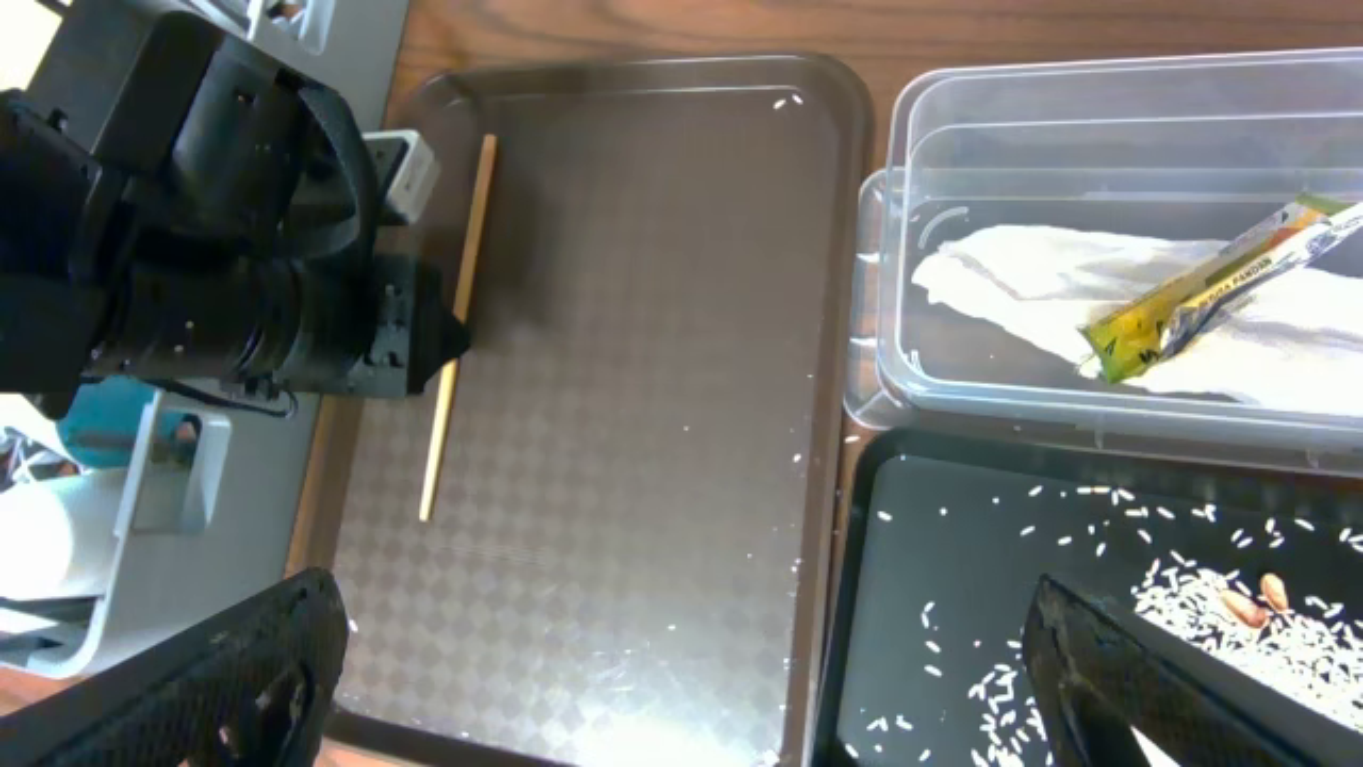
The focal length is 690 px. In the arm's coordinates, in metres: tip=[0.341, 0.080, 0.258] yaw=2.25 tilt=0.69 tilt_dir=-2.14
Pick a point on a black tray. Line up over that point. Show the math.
Black tray: at (953, 561)
Where the gripper would land: (809, 565)
Offset right in the picture ≈ 0.067 m
Offset up in the picture ≈ 0.002 m
Picture right, in the arm's axes = (cos(yaw), sin(yaw)) = (cos(2.25), sin(2.25)) = (-0.628, 0.778)
Picture up, in the arm's axes = (-sin(yaw), cos(yaw)) = (-0.778, -0.628)
Move = offset right × picture right + offset up × picture up = 0.067 × (-0.628, 0.778) + 0.002 × (-0.778, -0.628) = (-0.044, 0.051) m
New position = tip + move = (0.341, 0.080) + (-0.044, 0.051) = (0.297, 0.131) m
Distance to move = √((-0.044)² + 0.051²) = 0.067 m
Lined up before moving (within 0.02 m)? 0.067 ≥ 0.02, so no
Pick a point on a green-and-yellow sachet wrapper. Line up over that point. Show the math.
Green-and-yellow sachet wrapper: at (1142, 333)
Where the gripper would land: (809, 565)
Offset right in the picture ≈ 0.145 m
Offset up in the picture ≈ 0.098 m
Picture right, in the arm's axes = (cos(yaw), sin(yaw)) = (cos(2.25), sin(2.25)) = (-0.628, 0.778)
Picture up, in the arm's axes = (-sin(yaw), cos(yaw)) = (-0.778, -0.628)
Move = offset right × picture right + offset up × picture up = 0.145 × (-0.628, 0.778) + 0.098 × (-0.778, -0.628) = (-0.167, 0.051) m
New position = tip + move = (0.341, 0.080) + (-0.167, 0.051) = (0.174, 0.131) m
Distance to move = √((-0.167)² + 0.051²) = 0.175 m
Lined up before moving (within 0.02 m)? 0.175 ≥ 0.02, so no
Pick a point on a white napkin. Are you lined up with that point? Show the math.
White napkin: at (1033, 278)
Where the gripper would land: (809, 565)
Offset right in the picture ≈ 0.110 m
Offset up in the picture ≈ 0.133 m
Picture right, in the arm's axes = (cos(yaw), sin(yaw)) = (cos(2.25), sin(2.25)) = (-0.628, 0.778)
Picture up, in the arm's axes = (-sin(yaw), cos(yaw)) = (-0.778, -0.628)
Move = offset right × picture right + offset up × picture up = 0.110 × (-0.628, 0.778) + 0.133 × (-0.778, -0.628) = (-0.173, 0.002) m
New position = tip + move = (0.341, 0.080) + (-0.173, 0.002) = (0.168, 0.082) m
Distance to move = √((-0.173)² + 0.002²) = 0.173 m
Lined up (within 0.02 m)? 0.173 ≥ 0.02, so no
